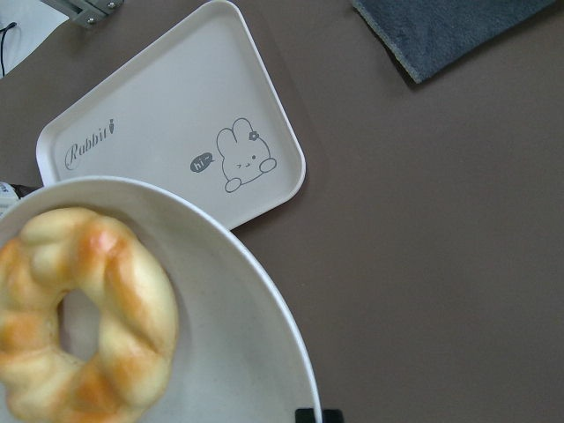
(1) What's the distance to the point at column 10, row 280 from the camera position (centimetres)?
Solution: Roughly 18.1 centimetres.
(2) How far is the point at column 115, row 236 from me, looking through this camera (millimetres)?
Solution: Its depth is about 181 millimetres.
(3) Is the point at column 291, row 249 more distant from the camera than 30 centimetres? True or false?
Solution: true
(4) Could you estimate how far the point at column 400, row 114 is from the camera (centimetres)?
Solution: 34.3 centimetres from the camera.
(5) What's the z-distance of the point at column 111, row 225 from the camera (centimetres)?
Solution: 18.5 centimetres or so.
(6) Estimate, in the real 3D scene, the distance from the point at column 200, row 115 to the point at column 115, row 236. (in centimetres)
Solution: Best guess: 26.1 centimetres.
